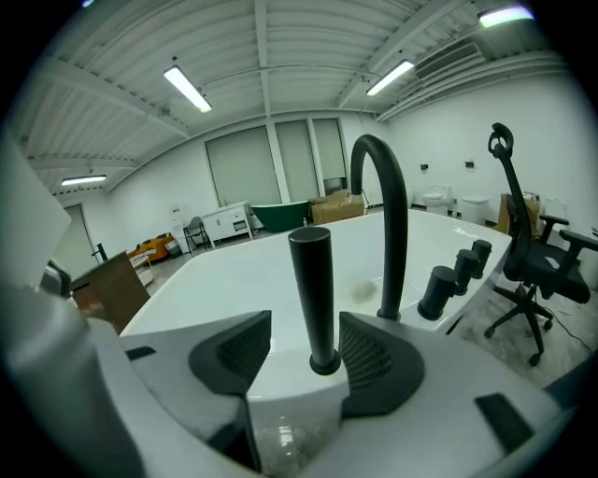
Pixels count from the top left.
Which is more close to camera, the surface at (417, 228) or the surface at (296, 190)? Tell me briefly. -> The closer one is the surface at (417, 228).
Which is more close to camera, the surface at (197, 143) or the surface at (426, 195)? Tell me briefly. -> The closer one is the surface at (426, 195).
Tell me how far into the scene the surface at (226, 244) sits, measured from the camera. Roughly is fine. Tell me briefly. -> Depth: 2.9 meters.
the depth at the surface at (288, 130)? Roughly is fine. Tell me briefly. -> The depth is 3.0 meters.
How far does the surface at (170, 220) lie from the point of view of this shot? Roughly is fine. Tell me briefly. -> Looks like 2.7 meters.
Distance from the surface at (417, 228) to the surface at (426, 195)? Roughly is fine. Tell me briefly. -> That's roughly 2.4 meters.
